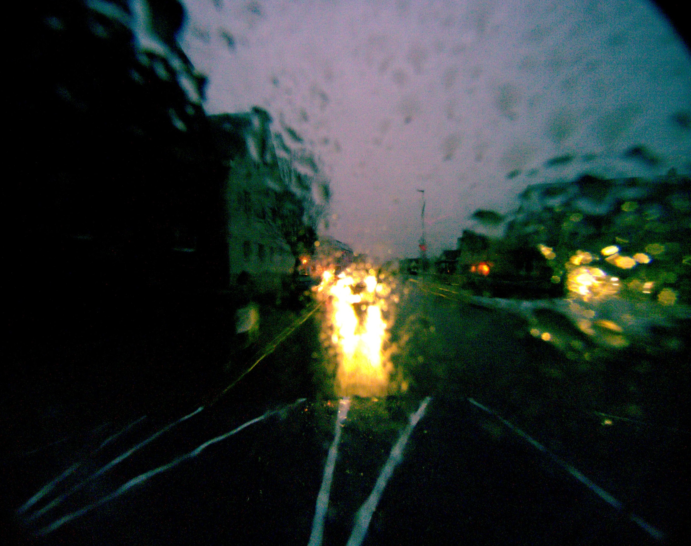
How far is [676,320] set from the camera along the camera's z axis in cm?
710

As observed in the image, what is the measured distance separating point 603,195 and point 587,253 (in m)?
11.1

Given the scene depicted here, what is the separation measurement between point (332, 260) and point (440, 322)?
2677 inches

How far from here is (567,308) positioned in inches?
403

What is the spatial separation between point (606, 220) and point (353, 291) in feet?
82.6

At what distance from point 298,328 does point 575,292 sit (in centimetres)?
1410

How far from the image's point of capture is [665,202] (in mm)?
18968

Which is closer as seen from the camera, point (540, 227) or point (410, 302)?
point (410, 302)

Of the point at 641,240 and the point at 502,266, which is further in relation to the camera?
the point at 502,266

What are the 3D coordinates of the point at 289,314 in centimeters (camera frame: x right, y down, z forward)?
(-231, 156, 969)

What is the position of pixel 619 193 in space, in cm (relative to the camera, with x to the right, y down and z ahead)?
(2488, -746, 2215)

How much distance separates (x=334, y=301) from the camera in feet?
45.9

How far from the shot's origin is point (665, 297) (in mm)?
10651

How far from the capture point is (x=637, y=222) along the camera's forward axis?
63.0ft

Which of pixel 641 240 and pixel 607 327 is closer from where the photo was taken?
pixel 607 327

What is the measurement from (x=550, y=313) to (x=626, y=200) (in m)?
21.6

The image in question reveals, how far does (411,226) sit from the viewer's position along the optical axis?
70.5ft

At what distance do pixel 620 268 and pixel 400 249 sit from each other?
18710 mm

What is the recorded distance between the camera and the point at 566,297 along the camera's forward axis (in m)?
12.6

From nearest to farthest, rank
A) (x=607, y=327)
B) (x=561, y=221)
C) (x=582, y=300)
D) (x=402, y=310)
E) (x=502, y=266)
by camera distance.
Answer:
(x=607, y=327), (x=402, y=310), (x=582, y=300), (x=561, y=221), (x=502, y=266)

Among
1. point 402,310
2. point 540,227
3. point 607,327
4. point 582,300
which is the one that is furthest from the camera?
point 540,227

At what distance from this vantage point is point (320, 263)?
76.1m

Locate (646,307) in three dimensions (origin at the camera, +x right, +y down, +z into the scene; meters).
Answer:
(11.38, 1.21, 9.21)
